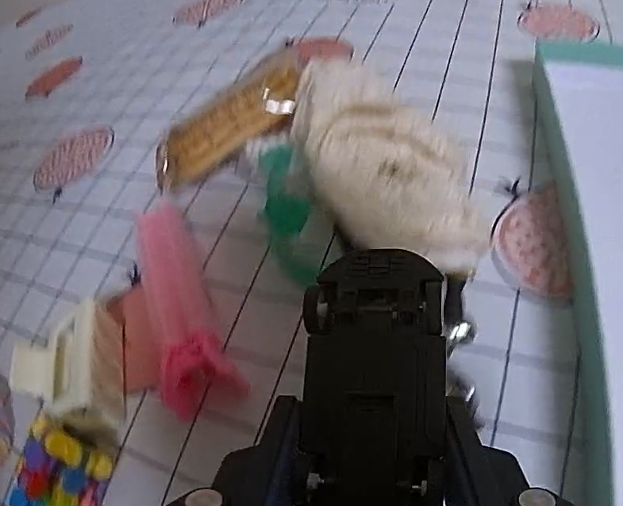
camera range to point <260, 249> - 23.6 centimetres
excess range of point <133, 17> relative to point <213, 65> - 12.0 centimetres
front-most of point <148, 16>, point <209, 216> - point <209, 216>
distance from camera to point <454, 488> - 8.6 centimetres
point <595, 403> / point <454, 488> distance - 8.9 centimetres
